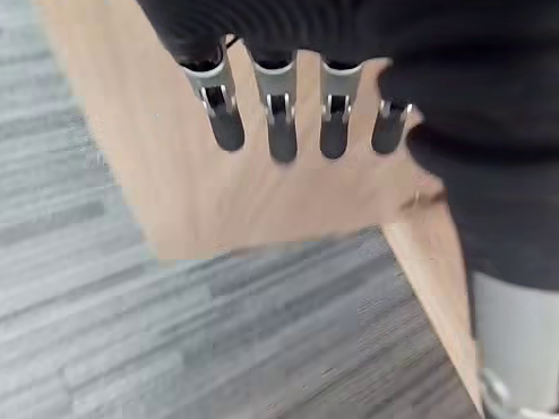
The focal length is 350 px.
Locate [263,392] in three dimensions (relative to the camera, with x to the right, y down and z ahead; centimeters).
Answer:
(-2.4, 27.3, 52.0)

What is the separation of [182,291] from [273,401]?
215mm

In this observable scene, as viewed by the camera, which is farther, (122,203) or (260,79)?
(122,203)

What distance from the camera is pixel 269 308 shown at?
0.57 m

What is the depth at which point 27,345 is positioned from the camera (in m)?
0.50

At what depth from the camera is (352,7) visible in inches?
2.53

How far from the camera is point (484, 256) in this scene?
2.65 inches

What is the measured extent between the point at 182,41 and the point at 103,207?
0.56 metres

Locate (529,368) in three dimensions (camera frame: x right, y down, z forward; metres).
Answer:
(0.054, 0.035, 0.074)

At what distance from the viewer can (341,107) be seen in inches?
6.39

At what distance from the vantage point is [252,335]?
547mm

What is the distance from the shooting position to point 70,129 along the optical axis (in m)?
0.62

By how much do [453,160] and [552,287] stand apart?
0.03 m

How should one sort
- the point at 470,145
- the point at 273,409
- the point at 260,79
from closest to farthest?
the point at 470,145 < the point at 260,79 < the point at 273,409

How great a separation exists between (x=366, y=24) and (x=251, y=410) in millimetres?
556

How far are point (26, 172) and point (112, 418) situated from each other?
39.8 cm

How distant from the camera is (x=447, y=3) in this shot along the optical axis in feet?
0.16

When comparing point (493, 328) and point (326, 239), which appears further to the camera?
point (326, 239)

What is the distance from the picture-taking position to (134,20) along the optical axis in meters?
0.20

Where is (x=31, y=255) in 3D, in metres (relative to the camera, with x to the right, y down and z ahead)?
(-0.369, 0.069, 0.543)

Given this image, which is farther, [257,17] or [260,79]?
[260,79]

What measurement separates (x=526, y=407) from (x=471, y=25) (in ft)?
0.28

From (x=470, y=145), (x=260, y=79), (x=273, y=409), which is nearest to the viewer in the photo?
(x=470, y=145)
